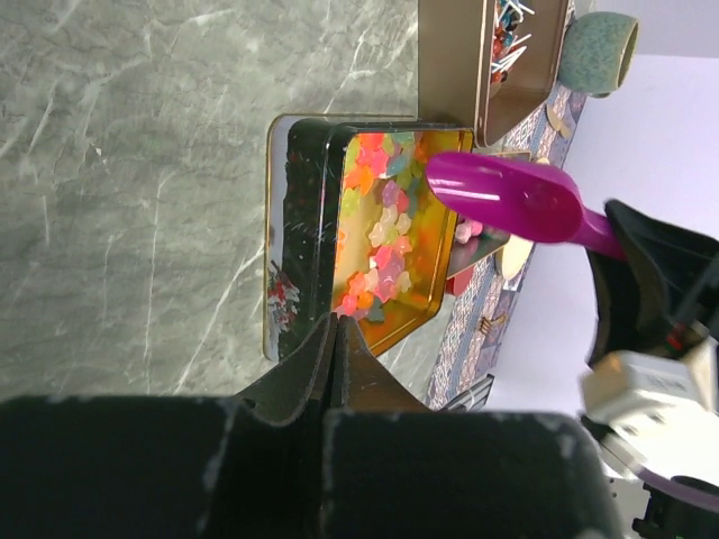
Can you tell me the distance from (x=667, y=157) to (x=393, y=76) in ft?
2.396

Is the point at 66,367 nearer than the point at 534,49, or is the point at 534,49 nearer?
the point at 66,367

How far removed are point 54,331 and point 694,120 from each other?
999mm

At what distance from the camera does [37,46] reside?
154mm

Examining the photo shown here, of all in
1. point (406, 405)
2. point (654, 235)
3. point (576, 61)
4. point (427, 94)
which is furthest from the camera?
point (576, 61)

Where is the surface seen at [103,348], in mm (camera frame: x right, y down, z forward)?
(-123, 37, 211)

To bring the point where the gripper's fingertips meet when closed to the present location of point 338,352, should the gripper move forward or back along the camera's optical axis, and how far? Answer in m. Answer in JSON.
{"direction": "back", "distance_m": 0.043}

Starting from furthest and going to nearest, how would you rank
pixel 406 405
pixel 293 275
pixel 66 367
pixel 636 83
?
pixel 636 83 > pixel 293 275 > pixel 66 367 > pixel 406 405

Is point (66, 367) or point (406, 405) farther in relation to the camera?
point (66, 367)

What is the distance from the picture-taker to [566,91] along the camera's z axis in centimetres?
72.9

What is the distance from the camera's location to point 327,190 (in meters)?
0.236

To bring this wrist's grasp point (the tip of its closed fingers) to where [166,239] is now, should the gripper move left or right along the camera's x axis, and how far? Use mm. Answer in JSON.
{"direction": "left", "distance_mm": 90}

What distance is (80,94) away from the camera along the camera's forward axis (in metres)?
0.169

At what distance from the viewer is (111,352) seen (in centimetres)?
21.5

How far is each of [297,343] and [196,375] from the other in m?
0.064

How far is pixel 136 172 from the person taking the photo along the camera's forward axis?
0.645 ft

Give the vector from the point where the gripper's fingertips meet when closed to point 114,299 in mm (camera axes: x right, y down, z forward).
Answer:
(-110, -5, 58)

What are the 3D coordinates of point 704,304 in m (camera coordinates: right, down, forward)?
(0.211, 0.020, 0.265)

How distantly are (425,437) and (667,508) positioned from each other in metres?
0.561

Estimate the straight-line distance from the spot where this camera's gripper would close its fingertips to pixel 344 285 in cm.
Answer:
20.7

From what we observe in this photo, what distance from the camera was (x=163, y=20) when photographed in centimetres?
18.5

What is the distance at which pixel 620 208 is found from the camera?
322 mm

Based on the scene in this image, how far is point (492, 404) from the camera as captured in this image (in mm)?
991

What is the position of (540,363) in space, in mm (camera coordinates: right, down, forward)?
(388, 193, 928)

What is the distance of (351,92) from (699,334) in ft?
0.836

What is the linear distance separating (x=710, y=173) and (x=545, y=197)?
0.683 m

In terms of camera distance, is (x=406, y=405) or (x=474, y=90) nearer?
(x=406, y=405)
